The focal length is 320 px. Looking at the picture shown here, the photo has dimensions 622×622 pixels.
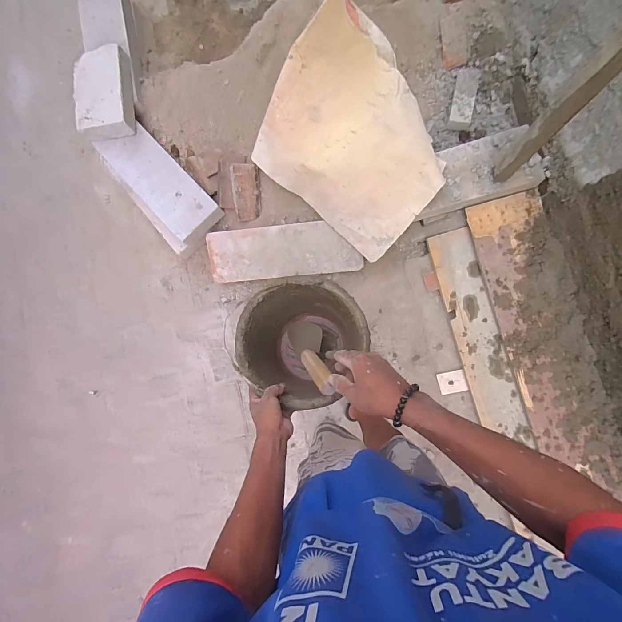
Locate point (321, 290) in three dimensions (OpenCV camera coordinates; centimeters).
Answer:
(2.1, -3.9, 62.2)

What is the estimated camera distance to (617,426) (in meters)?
0.956

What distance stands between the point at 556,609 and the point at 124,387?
1.381 meters

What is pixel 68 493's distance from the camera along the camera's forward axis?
1233 mm

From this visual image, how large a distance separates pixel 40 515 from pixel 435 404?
1562 millimetres

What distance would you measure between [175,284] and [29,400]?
74.6 centimetres

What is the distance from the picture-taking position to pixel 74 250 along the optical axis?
127.8 centimetres

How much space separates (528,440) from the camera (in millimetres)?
1040

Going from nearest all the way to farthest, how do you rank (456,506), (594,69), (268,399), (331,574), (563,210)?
(331,574) → (456,506) → (268,399) → (594,69) → (563,210)

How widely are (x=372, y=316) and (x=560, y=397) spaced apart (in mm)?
644

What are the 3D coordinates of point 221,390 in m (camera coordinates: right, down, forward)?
(-0.335, 0.297, 1.207)

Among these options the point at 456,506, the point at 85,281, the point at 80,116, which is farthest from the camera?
the point at 85,281

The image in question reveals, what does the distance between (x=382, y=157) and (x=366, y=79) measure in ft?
0.720

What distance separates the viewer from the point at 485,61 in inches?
42.76

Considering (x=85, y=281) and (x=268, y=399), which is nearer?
(x=268, y=399)

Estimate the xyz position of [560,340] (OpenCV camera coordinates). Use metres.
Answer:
(0.789, 0.095, 1.026)

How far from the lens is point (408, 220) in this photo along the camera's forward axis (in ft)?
3.464

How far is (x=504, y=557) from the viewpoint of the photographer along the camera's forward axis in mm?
269

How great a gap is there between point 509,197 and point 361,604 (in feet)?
3.936

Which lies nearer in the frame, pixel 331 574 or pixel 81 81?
pixel 331 574

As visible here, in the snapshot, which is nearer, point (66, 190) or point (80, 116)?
point (80, 116)

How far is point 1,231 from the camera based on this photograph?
1244 mm

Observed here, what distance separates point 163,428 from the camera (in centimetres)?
122.3
